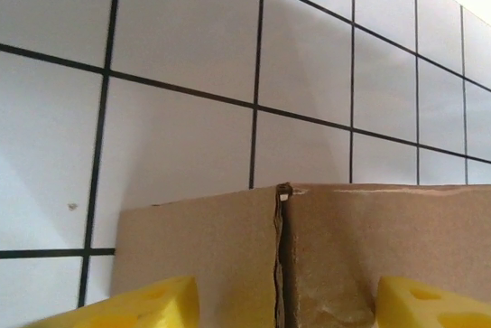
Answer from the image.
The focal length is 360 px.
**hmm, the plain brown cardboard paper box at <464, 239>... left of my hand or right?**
right

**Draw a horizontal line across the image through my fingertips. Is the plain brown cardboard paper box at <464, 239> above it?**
yes

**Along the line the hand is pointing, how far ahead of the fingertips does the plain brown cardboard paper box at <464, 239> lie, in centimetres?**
2.8 centimetres

